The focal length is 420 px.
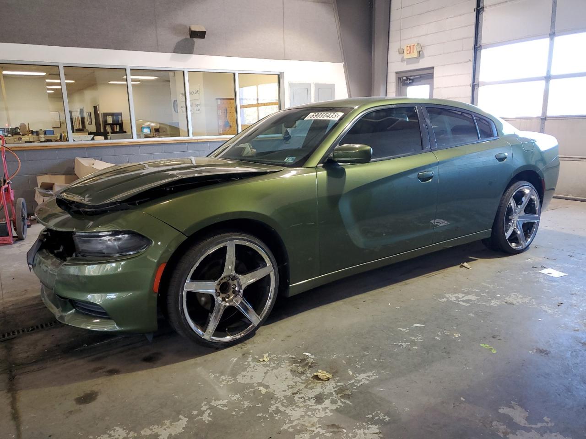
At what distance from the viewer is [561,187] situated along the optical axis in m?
7.25

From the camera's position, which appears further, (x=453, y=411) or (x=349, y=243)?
(x=349, y=243)

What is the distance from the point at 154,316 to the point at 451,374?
5.05 feet

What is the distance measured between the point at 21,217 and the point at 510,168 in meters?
5.52

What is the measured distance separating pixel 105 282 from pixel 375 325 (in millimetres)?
1598

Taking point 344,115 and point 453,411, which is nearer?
point 453,411

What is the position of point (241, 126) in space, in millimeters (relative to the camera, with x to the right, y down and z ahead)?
(-1116, -2000, 8945)

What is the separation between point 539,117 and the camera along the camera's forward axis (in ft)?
24.2

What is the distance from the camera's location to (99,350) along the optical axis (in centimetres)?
243

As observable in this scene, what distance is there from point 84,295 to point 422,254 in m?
2.36

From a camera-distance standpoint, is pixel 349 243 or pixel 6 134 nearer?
pixel 349 243

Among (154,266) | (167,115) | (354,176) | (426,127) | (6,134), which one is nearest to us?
(154,266)

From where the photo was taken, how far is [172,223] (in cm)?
212

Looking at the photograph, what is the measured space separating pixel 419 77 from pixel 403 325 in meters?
8.32

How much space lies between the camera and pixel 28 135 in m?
6.88

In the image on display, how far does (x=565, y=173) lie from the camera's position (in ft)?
23.4

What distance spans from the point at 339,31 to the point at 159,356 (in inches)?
357

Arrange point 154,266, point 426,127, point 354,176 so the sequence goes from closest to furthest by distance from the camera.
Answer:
point 154,266, point 354,176, point 426,127

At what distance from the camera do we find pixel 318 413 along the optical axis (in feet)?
6.03

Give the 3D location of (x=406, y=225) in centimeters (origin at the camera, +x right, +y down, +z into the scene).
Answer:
(81, 4, 299)

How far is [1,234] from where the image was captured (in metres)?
4.91

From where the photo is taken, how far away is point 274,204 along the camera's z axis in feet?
7.94

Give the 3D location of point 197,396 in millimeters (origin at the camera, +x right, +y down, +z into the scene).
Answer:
(-454, 841, 1980)
